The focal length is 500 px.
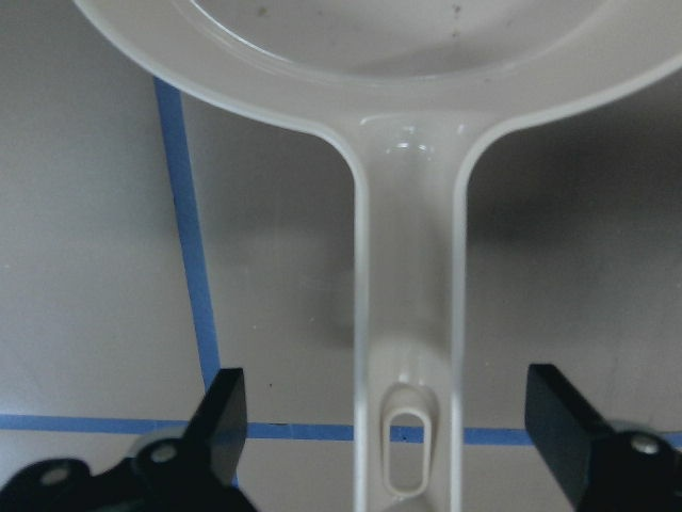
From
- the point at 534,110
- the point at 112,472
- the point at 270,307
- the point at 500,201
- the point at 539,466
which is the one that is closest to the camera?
the point at 112,472

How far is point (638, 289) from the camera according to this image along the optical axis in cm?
21.3

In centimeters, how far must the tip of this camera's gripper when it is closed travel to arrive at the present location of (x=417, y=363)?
1.1

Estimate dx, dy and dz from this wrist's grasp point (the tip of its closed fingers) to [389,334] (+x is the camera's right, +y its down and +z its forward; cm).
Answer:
(0.2, -1.3, 0.2)

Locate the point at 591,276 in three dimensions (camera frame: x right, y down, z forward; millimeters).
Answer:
(103, 9, 212)

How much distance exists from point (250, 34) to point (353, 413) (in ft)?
0.576

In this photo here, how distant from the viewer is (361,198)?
15.3 centimetres

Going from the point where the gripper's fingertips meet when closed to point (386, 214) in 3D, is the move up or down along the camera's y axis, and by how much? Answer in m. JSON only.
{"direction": "up", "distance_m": 0.051}

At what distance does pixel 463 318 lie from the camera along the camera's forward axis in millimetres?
173

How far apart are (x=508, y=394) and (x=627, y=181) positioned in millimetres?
108

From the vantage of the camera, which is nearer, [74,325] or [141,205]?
[141,205]

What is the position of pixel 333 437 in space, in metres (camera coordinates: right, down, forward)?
(-0.008, 0.093, 0.252)

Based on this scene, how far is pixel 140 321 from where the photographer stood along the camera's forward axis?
237mm

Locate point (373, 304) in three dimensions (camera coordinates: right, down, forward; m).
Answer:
(0.008, 0.016, 0.164)

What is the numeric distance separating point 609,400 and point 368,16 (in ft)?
0.656

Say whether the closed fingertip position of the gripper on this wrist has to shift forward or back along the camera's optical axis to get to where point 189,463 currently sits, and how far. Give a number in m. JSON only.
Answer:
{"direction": "back", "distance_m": 0.062}

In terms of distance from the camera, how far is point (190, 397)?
250 mm

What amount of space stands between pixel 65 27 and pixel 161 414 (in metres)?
0.182

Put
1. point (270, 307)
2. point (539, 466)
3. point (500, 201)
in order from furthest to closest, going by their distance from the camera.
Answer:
point (539, 466) → point (270, 307) → point (500, 201)

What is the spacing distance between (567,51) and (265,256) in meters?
0.142

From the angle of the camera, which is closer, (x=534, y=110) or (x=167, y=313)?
(x=534, y=110)

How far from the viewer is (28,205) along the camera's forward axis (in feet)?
0.722

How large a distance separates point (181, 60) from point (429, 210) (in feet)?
0.321

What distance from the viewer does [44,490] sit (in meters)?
0.088

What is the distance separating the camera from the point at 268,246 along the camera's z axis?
0.218m

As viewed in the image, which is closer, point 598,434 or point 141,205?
point 598,434

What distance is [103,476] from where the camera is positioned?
10.0 centimetres
